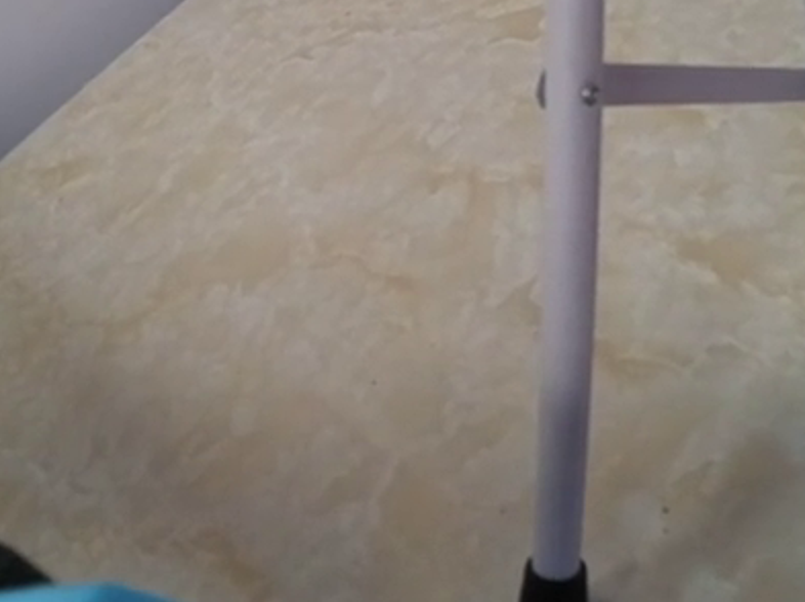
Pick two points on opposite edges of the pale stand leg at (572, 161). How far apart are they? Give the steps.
Actual size ≈ 1.2 cm
Edges: (546, 161), (600, 163)
Size in the image = sqrt((600 - 546)^2 + (163 - 161)^2) = 54 px
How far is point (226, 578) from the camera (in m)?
0.356
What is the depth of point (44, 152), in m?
0.705
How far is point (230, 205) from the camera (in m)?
0.535
